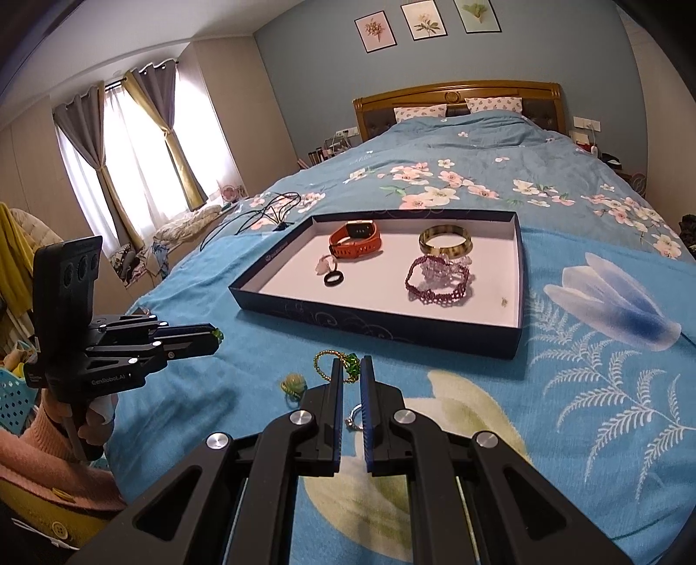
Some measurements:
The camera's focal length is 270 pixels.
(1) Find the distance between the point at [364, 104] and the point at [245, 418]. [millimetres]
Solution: 2560
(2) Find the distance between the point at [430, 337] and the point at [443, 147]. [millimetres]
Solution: 1193
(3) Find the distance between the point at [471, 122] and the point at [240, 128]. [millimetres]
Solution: 2091
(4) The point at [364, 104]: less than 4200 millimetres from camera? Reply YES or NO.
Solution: YES.
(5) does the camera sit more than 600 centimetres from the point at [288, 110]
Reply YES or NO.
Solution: NO.
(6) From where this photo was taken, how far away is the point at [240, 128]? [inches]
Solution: 81.8
